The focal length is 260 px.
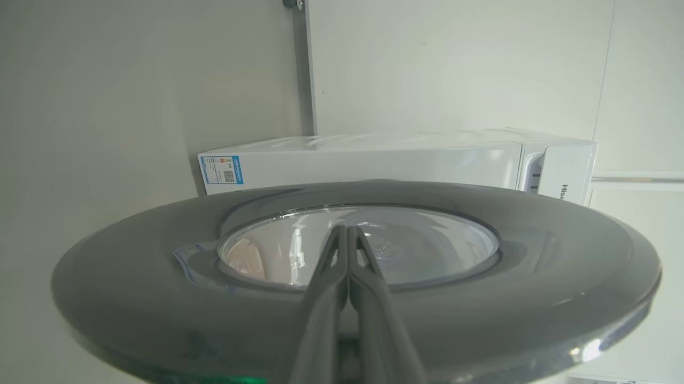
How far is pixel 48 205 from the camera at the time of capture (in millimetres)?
353

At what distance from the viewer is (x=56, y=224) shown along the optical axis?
36.2 cm

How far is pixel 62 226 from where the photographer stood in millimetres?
368
